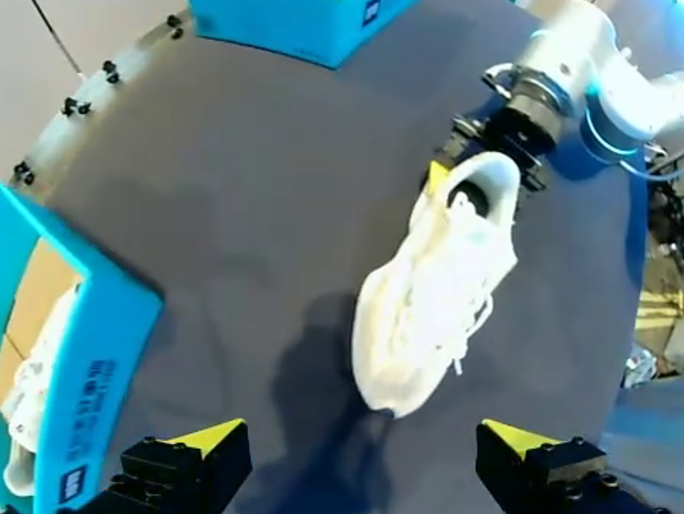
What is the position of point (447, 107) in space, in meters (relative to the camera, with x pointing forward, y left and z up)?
(0.443, -0.157, 0.238)

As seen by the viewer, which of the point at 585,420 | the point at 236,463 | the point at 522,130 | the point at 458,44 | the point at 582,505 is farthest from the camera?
the point at 458,44

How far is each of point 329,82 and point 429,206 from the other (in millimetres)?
275

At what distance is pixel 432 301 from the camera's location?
0.260m

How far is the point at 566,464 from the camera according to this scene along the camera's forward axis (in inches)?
2.24

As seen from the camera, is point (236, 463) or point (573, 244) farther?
point (573, 244)

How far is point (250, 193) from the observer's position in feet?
1.246

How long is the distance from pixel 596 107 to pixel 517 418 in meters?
0.439

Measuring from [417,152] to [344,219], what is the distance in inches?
5.61

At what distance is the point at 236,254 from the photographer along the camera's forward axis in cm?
35.8

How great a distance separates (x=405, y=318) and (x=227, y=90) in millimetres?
420

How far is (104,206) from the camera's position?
1.202 feet

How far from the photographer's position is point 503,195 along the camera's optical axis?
308mm

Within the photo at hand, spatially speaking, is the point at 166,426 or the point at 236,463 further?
the point at 166,426

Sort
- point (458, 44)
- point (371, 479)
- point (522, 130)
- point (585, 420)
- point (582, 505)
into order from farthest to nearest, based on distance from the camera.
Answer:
point (458, 44) → point (585, 420) → point (371, 479) → point (522, 130) → point (582, 505)

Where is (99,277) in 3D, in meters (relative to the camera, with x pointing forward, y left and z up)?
(0.217, 0.206, -0.008)

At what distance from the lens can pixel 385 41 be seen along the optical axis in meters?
0.481

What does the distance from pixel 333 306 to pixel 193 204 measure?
0.713 ft

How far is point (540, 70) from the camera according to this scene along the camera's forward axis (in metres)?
0.271

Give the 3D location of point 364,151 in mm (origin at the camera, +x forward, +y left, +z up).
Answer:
(406, -27, 139)

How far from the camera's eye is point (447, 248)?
0.853 ft

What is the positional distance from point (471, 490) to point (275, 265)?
0.366 metres

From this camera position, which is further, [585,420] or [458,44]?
[458,44]
